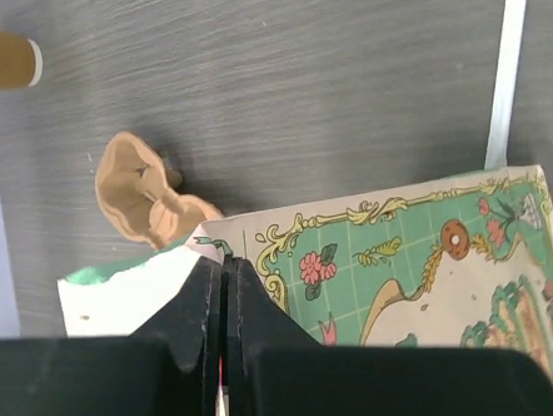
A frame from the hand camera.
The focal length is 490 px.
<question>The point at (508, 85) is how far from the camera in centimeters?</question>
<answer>34.6 cm</answer>
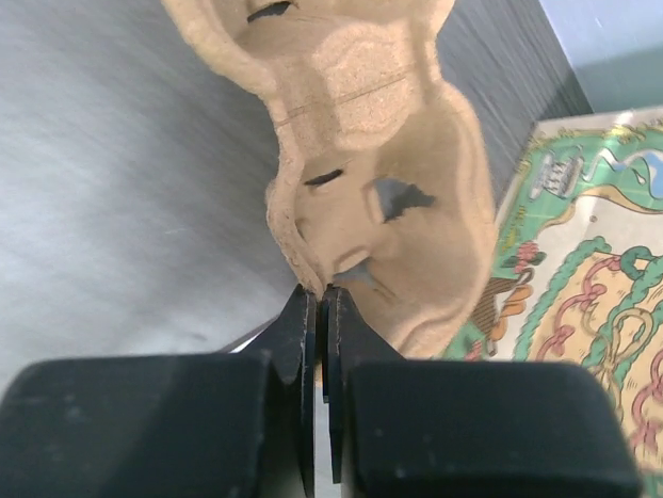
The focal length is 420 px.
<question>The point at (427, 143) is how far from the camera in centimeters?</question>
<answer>14.3 cm</answer>
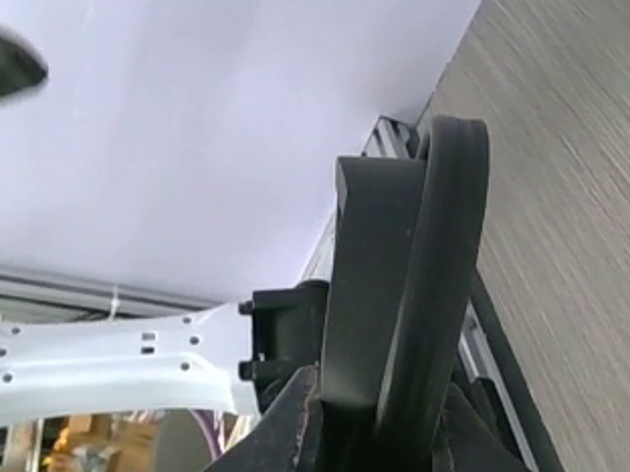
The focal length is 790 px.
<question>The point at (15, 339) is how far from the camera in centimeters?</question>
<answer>52.1 cm</answer>
